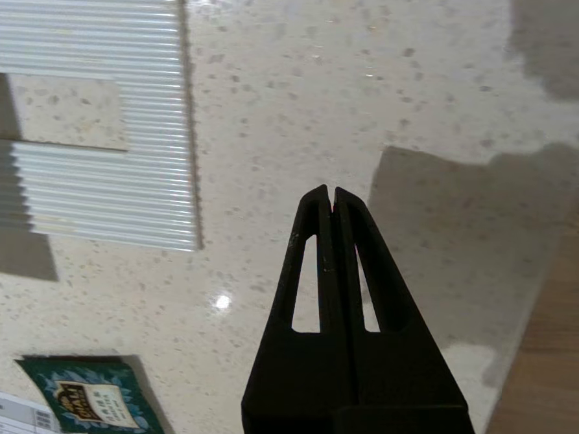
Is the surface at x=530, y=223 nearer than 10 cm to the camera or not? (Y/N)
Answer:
N
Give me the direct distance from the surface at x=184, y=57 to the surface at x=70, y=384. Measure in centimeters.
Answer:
21.5
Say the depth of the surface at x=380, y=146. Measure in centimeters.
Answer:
16.8
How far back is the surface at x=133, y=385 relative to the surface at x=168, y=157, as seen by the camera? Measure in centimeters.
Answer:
6.0
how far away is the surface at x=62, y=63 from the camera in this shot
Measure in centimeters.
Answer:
17.4
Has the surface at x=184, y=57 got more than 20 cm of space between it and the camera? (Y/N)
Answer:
N
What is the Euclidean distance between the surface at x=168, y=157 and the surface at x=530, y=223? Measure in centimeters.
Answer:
15.4
